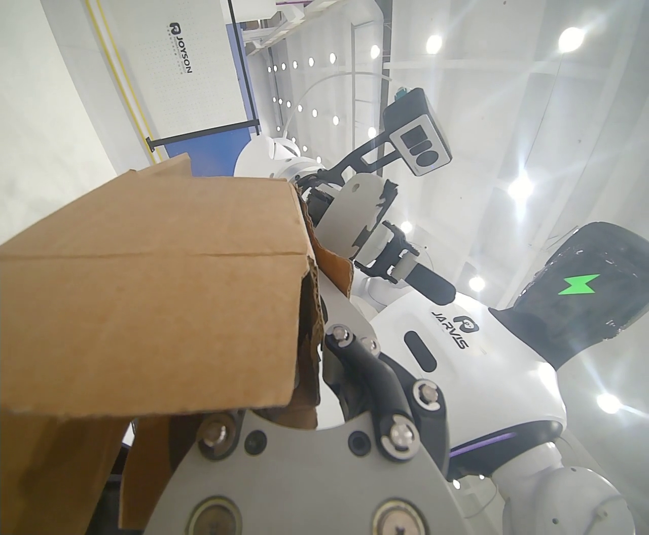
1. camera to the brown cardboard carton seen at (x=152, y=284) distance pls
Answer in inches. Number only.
2.8
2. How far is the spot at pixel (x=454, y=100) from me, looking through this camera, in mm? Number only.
3709
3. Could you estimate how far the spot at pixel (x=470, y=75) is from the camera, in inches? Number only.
133.0
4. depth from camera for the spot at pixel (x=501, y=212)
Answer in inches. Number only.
151.7
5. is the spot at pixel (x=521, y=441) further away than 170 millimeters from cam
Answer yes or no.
Yes.
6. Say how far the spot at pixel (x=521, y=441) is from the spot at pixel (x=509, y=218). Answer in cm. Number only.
473.9
